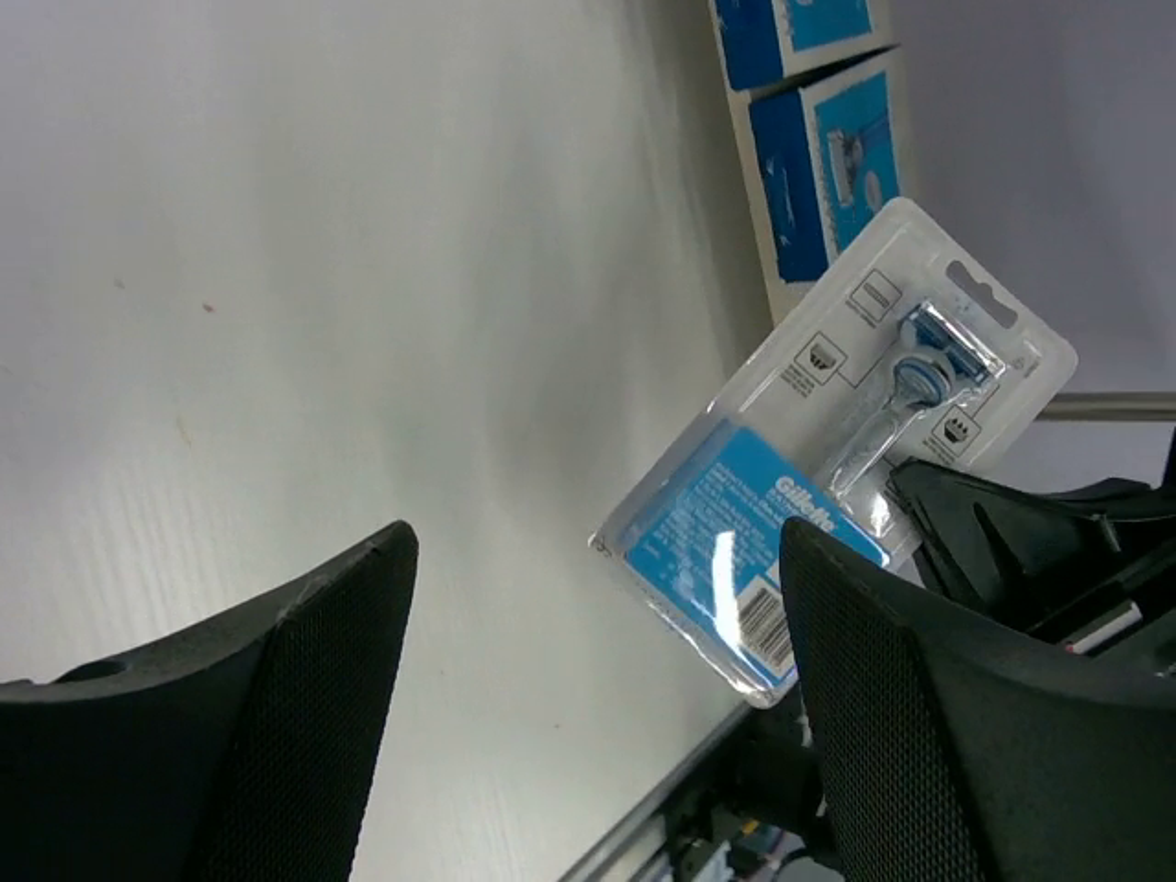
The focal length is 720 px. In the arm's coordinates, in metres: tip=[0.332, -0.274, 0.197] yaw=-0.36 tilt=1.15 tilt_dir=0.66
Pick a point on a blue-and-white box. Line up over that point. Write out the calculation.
Blue-and-white box: at (774, 41)
Where the gripper would land: (220, 501)
Offset right in the picture: about 0.238 m
Offset up in the picture: about 0.238 m
Picture right, in the arm's axes = (cos(yaw), sin(yaw)) = (cos(-0.36), sin(-0.36)) = (0.936, -0.352)
Picture up, in the arm's axes = (-sin(yaw), cos(yaw)) = (0.352, 0.936)
Move = offset right * picture right + offset up * picture up = 0.238 * (0.936, -0.352) + 0.238 * (0.352, 0.936) = (0.307, 0.139) m
Goal = tip + move = (0.332, -0.274) + (0.307, 0.139) = (0.639, -0.135) m
Length of the move = sqrt(0.307^2 + 0.139^2) = 0.337 m
Lined up already (within 0.02 m)? 0.337 >= 0.02, so no
